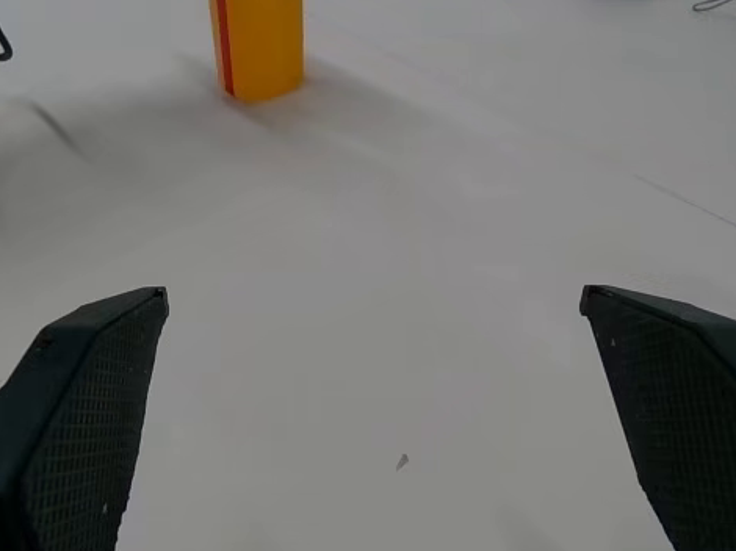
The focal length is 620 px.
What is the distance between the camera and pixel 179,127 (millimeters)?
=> Roughly 380 mm
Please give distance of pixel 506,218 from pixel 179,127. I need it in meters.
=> Roughly 0.209 m
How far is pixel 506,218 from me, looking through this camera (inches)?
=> Roughly 12.7 in
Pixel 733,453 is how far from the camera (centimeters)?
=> Roughly 7.2 cm
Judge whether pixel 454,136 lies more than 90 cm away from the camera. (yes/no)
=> No
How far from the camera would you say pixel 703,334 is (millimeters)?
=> Roughly 79 mm
